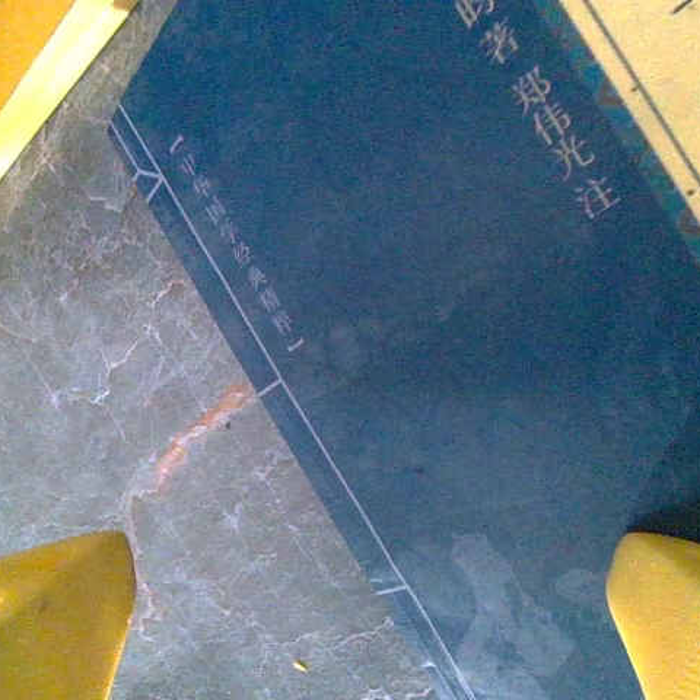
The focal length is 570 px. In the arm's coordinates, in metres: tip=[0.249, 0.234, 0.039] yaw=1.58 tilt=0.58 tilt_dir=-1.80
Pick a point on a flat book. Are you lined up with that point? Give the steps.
Flat book: pixel (487, 365)
Where the gripper would land: (441, 493)
Offset right in the picture ≈ 0.007 m
Offset up in the picture ≈ 0.028 m
Picture right, in the arm's axes = (cos(yaw), sin(yaw)) = (cos(1.58), sin(1.58)) = (-0.009, 1.000)
Picture up, in the arm's axes = (-sin(yaw), cos(yaw)) = (-1.000, -0.009)
Move = offset right × picture right + offset up × picture up = 0.007 × (-0.009, 1.000) + 0.028 × (-1.000, -0.009) = (-0.028, 0.007) m
New position = tip + move = (0.249, 0.234) + (-0.028, 0.007) = (0.221, 0.241) m
Distance to move = √((-0.028)² + 0.007²) = 0.029 m
Lined up (within 0.02 m)? 0.029 ≥ 0.02, so no
